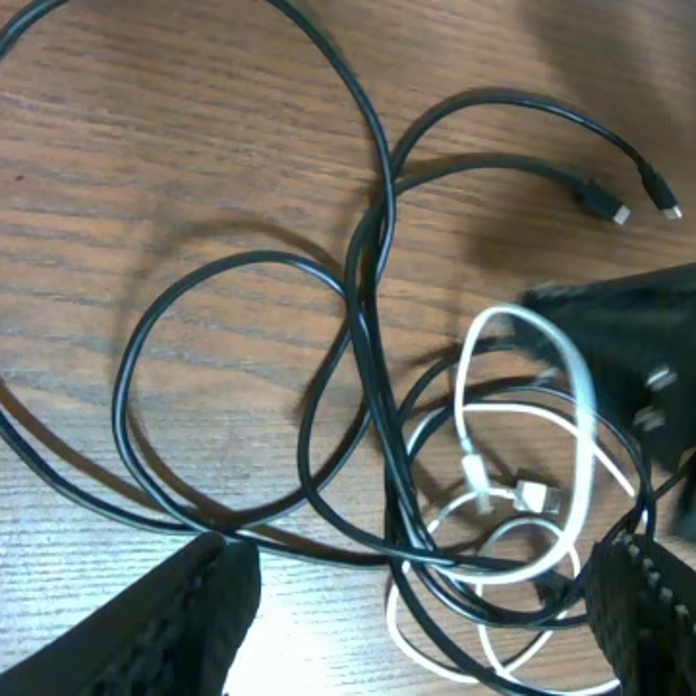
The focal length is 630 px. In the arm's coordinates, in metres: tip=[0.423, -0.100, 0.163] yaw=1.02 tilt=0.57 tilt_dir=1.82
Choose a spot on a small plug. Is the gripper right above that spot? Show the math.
Small plug: at (604, 203)
Going straight down, the gripper lands at: (248, 409)
Error right in the picture: about 0.162 m
Error up in the picture: about 0.091 m
Picture right, in the arm's axes = (cos(yaw), sin(yaw)) = (cos(1.02), sin(1.02)) = (0.523, 0.852)
Picture up, in the arm's axes = (-sin(yaw), cos(yaw)) = (-0.852, 0.523)
Move = error right * picture right + error up * picture up = 0.162 * (0.523, 0.852) + 0.091 * (-0.852, 0.523) = (0.007, 0.186) m
Goal = tip + move = (0.423, -0.100) + (0.007, 0.186) = (0.430, 0.086) m
Distance to move = sqrt(0.007^2 + 0.186^2) = 0.186 m
Lined up (within 0.02 m)? 0.186 >= 0.02, so no
